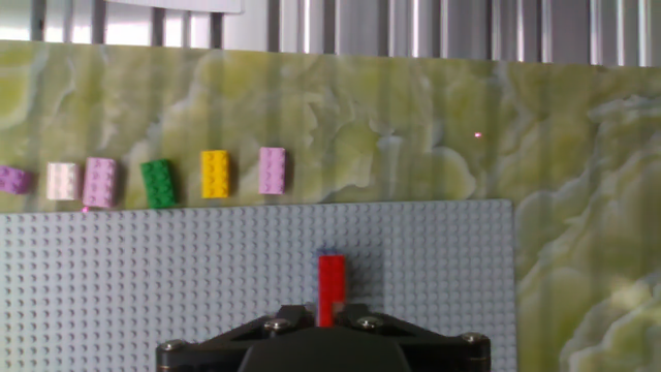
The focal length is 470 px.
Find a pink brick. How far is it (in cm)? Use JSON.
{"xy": [271, 169], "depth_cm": 31.7}
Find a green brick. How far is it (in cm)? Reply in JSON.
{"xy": [160, 183], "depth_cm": 30.9}
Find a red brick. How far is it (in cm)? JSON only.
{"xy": [331, 287], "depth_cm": 28.7}
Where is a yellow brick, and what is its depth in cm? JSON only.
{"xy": [215, 173], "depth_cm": 31.3}
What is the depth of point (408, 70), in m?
0.336
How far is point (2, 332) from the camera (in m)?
0.306
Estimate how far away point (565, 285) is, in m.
0.341
